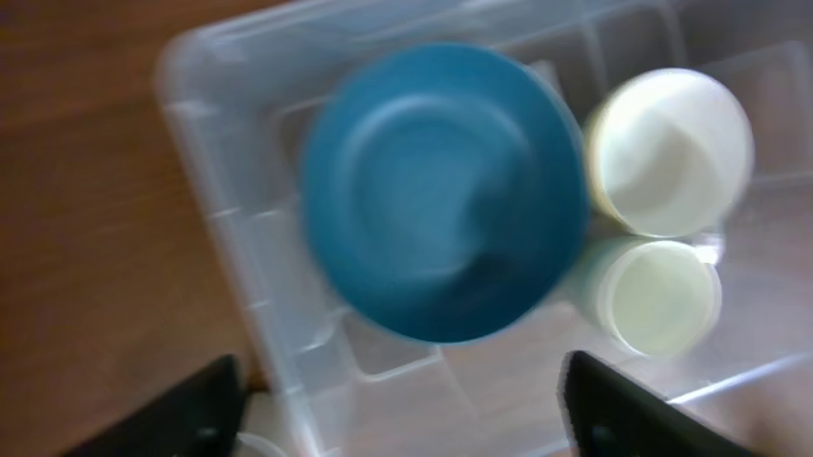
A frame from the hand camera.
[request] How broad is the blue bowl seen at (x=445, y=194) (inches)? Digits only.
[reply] 7.8
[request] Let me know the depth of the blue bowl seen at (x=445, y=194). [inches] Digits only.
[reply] 12.9
